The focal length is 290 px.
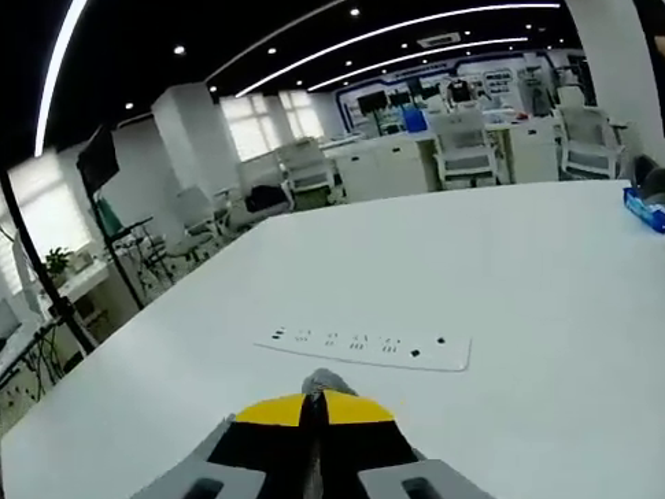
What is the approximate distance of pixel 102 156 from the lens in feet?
4.257

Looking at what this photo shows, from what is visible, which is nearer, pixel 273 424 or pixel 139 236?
pixel 273 424

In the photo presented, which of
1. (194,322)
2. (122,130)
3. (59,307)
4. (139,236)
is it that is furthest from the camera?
(122,130)

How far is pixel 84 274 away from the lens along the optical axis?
176.6cm

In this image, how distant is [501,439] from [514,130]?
2.381m

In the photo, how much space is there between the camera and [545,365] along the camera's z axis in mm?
216

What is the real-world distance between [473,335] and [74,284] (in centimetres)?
248.2

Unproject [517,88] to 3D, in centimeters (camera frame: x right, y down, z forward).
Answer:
(203.2, -174.4, 230.1)

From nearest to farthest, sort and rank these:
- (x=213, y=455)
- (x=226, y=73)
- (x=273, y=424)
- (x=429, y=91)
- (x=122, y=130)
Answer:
(x=213, y=455) < (x=273, y=424) < (x=122, y=130) < (x=226, y=73) < (x=429, y=91)

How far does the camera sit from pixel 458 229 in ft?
1.776

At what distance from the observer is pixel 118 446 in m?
0.237

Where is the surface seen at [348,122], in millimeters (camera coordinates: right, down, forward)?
(388, -2687, 5753)

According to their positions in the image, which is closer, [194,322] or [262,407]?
[262,407]

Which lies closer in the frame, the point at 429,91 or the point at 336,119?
the point at 429,91

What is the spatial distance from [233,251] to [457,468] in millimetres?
812

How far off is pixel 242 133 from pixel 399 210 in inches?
213.99

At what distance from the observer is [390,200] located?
84.1cm

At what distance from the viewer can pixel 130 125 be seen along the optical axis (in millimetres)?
3778

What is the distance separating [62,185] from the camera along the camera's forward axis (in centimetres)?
290.1

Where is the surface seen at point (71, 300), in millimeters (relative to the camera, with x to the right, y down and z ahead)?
(-1782, 333, 1374)

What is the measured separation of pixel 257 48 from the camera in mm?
3793

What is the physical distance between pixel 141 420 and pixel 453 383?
1.299 ft

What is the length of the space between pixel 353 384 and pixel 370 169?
8.068 ft
